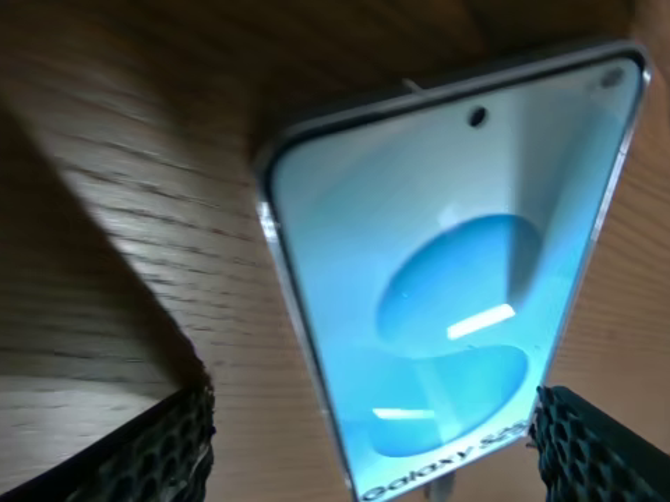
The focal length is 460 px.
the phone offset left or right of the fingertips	right: 13mm
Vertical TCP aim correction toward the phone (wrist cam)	up
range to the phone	76mm
